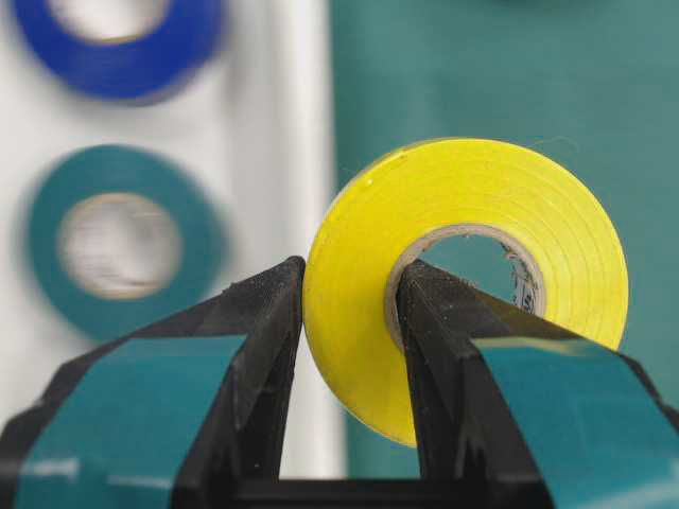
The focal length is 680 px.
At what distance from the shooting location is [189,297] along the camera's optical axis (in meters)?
0.238

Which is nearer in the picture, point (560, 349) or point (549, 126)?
point (560, 349)

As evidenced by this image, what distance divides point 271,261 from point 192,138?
0.055 m

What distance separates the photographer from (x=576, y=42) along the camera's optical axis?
0.805 feet

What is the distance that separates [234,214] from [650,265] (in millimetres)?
156

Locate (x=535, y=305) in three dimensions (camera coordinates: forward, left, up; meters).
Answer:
(0.142, -0.043, -0.012)

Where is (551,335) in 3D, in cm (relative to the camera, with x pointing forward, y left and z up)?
(10.2, -3.4, -1.3)

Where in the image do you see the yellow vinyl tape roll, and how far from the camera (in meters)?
(468, 265), 0.252 meters

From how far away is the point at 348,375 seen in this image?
0.473 feet

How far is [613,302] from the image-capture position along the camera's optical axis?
141 millimetres

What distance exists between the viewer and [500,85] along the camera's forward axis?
24.7 cm

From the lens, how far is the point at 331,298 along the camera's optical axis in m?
0.142

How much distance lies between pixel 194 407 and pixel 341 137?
186mm

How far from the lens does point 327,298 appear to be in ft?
0.465

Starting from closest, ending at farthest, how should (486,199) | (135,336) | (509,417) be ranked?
(509,417)
(135,336)
(486,199)

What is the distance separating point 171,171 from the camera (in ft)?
0.769

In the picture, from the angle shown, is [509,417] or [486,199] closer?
[509,417]

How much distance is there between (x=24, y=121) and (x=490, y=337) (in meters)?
0.217
